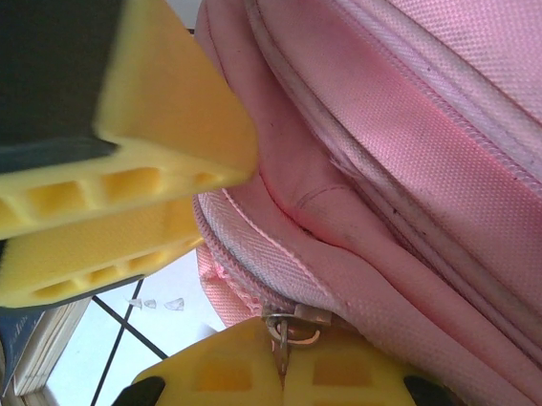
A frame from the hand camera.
The spot at pixel column 92, row 279 sits 10.2 centimetres from the camera.
Between the spot at pixel column 39, row 211 and the spot at pixel column 194, row 272, the one more in the foreground is the spot at pixel column 39, row 211.
The Euclidean distance from the spot at pixel column 39, row 211 to the spot at pixel column 366, row 300 measures 5.6 centimetres.
The camera is separated from the spot at pixel column 261, row 383 by 6.2 centimetres.
The picture puts the spot at pixel column 366, row 300 at a depth of 6.6 centimetres.
The camera depth at the spot at pixel column 166, row 365 is 6.8 centimetres.
